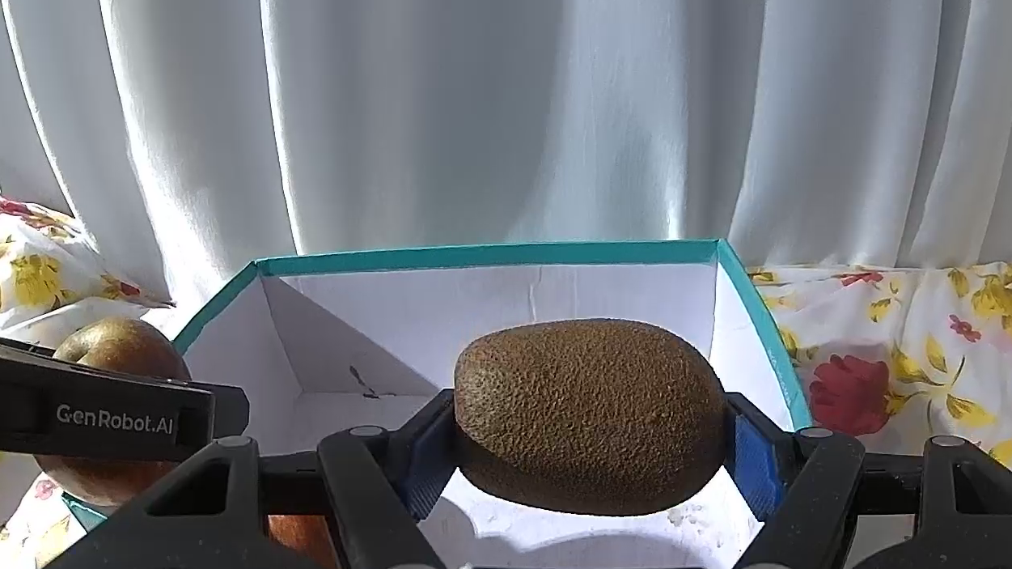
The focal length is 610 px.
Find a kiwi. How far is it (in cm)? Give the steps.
Position in the image: (573, 415)
Endpoints: (455, 417), (725, 417)
Size in the image = 725 − 455 = 270 px
True size ≈ 5.5 cm
Distance = focal length × true size / size in the image = 610 × 5.5 / 270 = 12.4 cm
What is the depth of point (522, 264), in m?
0.326
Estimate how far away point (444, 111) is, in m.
0.403
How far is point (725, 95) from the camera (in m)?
0.399
